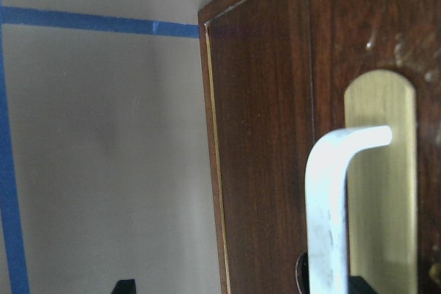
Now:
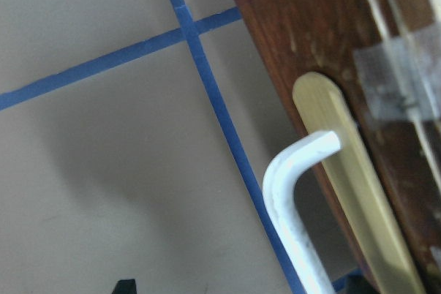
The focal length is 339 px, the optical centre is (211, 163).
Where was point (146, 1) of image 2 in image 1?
out of view
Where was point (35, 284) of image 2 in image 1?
out of view
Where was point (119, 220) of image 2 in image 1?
out of view
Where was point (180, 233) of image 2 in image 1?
out of view
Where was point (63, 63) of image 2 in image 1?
out of view
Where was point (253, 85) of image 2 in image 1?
[57, 107]
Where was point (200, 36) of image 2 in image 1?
[3, 25]
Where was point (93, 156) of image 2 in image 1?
out of view
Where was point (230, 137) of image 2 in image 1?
[3, 159]
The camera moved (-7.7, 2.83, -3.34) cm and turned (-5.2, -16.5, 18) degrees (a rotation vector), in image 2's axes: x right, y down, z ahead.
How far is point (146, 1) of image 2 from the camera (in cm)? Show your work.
Same point in image 1: out of view, so can't triangulate
Depth ≈ 24.9 cm
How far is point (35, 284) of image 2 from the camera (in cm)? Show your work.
Same point in image 1: out of view, so can't triangulate
Depth ≈ 24.4 cm
